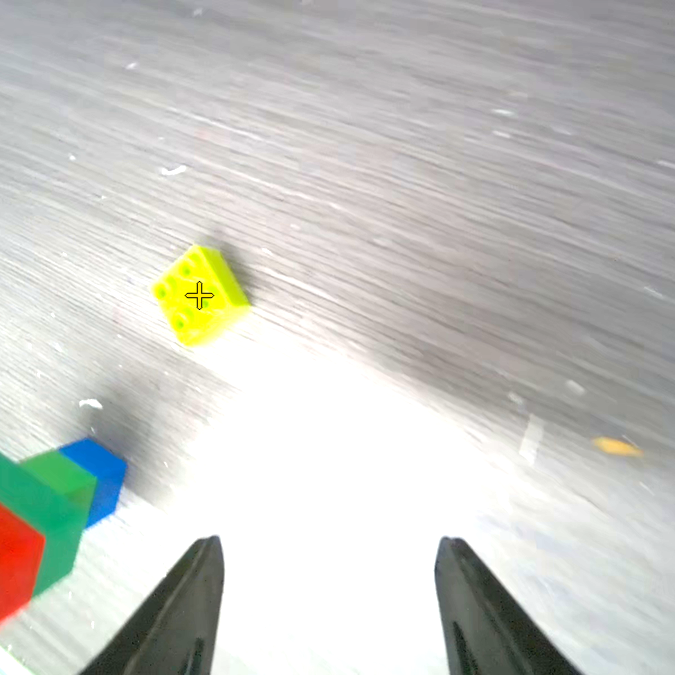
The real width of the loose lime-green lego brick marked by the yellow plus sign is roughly 3.7 cm.
